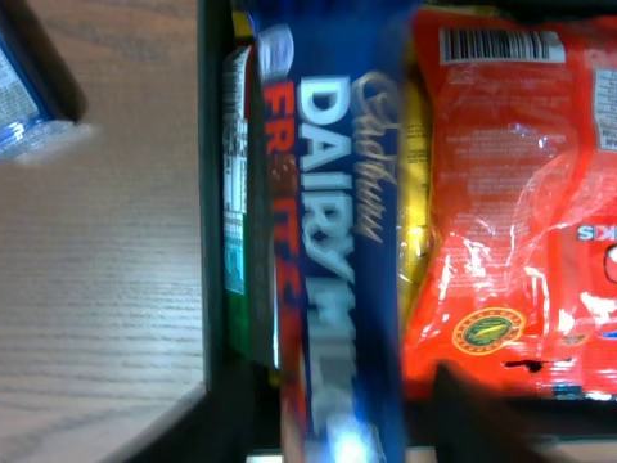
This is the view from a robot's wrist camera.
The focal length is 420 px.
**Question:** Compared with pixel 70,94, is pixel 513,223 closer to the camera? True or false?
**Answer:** True

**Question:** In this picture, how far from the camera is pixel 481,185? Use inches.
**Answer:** About 5.8 inches

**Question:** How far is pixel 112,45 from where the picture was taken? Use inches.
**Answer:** About 8.0 inches

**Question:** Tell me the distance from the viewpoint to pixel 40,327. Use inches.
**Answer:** About 8.9 inches

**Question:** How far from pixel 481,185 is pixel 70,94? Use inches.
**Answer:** About 7.6 inches

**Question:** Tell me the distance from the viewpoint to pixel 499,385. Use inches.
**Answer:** About 6.9 inches

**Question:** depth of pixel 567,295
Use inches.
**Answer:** About 6.2 inches

